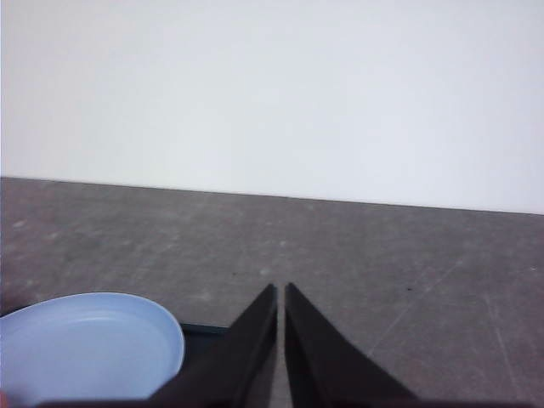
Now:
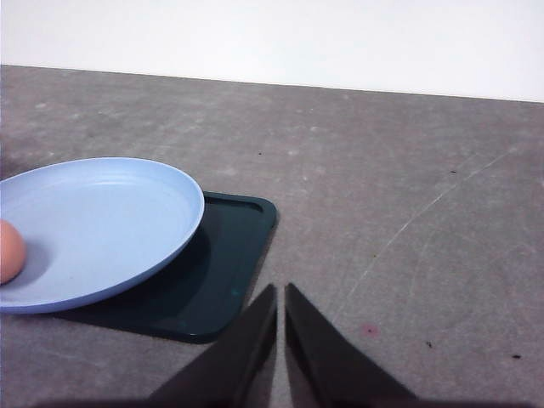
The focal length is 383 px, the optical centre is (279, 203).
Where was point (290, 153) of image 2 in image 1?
[262, 272]
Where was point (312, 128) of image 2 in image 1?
[281, 243]
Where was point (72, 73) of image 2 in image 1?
[50, 185]
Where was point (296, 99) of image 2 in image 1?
[265, 210]
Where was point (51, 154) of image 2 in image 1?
[30, 282]
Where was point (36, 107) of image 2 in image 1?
[14, 226]
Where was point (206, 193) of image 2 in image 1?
[184, 326]
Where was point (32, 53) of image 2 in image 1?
[10, 165]
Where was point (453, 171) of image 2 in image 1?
[409, 288]
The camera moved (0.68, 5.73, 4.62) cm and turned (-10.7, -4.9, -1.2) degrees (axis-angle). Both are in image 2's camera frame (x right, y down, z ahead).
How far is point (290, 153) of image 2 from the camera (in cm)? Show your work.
In image 1: (262, 272)
Lens distortion: small
Corrected for the turn = (262, 272) rotated by (10.7, 4.9, 1.2) degrees = (294, 200)
Disparity in y = 200 − 153 = 47 px
Pixels from centre = 200 − 203 = -3 px
Depth = (focal length × move down − pixels from centre × move ahead) ÷ disparity = (383 × 5.73 − (-3) × 4.62) ÷ 47 = (2194.59 − (-13.86)) ÷ 47 = 2208.45 ÷ 47 = 47.0 cm
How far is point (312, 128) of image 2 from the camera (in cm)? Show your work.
In image 1: (281, 243)
Lens distortion: small
Corrected for the turn = (281, 243) rotated by (10.7, 4.9, 1.2) degrees = (314, 172)
Disparity in y = 172 − 128 = 44 px
Pixels from centre = 172 − 203 = -31 px
Depth = (focal length × move down − pixels from centre × move ahead) ÷ disparity = (383 × 5.73 − (-31) × 4.62) ÷ 44 = (2194.59 − (-143.22)) ÷ 44 = 2337.81 ÷ 44 = 53.1 cm
